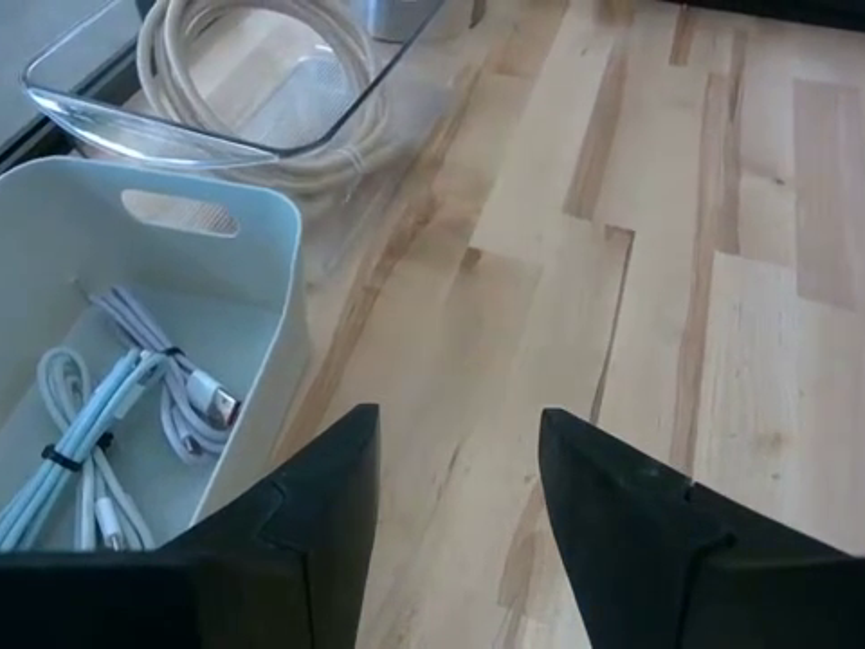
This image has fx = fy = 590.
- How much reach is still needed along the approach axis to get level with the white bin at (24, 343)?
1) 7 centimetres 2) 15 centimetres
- 2
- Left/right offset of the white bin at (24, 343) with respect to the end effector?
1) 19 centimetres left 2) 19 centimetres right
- 1
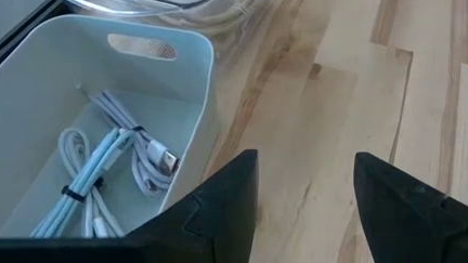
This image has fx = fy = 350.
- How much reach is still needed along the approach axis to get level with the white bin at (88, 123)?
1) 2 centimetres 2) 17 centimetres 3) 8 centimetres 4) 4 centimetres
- 2
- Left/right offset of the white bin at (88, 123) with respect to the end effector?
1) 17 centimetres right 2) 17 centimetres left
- 2
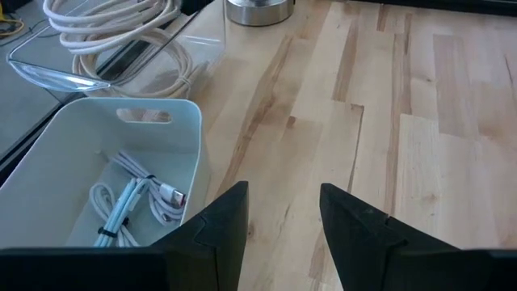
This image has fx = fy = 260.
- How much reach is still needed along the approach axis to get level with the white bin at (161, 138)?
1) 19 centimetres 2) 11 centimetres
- 1
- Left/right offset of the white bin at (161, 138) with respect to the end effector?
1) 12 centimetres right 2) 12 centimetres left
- 2
